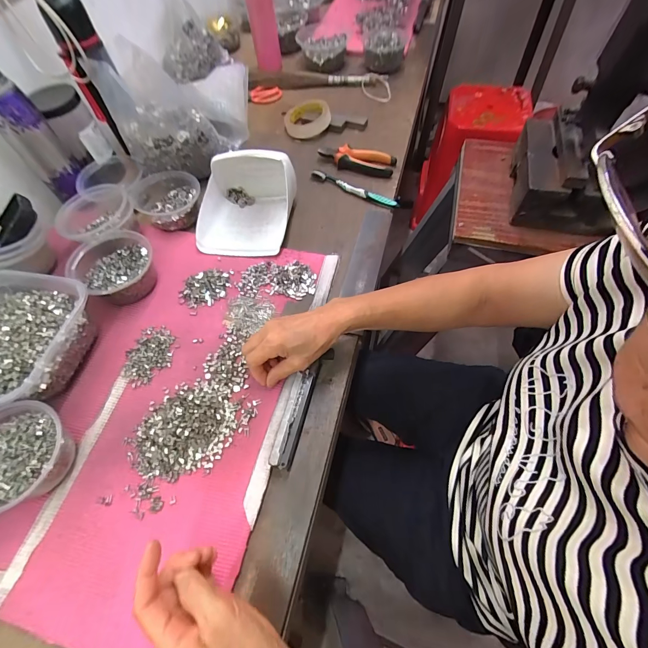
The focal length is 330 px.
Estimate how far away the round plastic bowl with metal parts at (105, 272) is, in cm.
50.8
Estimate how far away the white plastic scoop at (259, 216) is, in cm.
56.0
